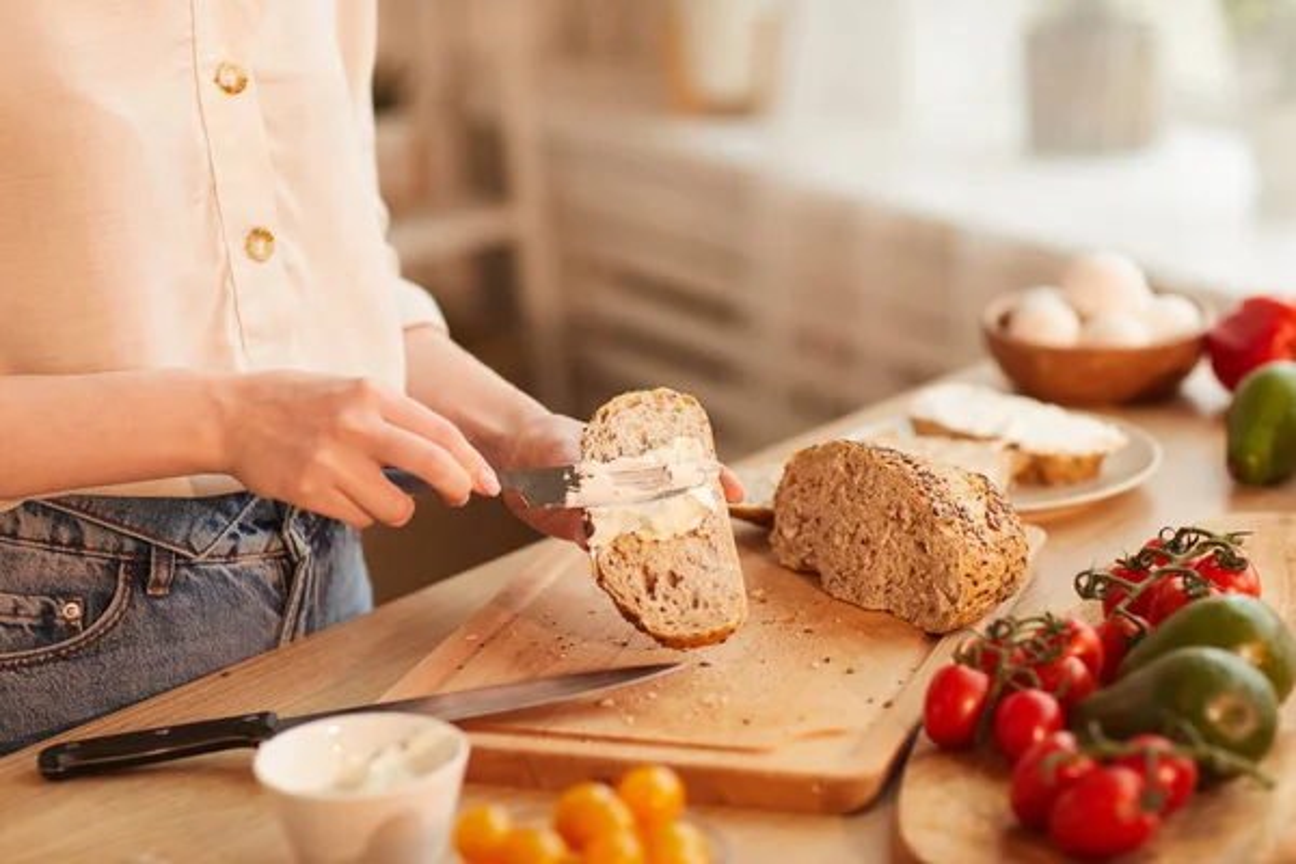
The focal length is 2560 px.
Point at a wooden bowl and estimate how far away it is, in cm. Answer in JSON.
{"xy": [1089, 363], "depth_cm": 190.0}
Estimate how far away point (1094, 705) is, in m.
1.355
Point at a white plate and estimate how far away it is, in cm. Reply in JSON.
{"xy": [1068, 495], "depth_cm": 173.0}
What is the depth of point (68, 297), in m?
1.497
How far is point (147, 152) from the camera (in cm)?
149.7
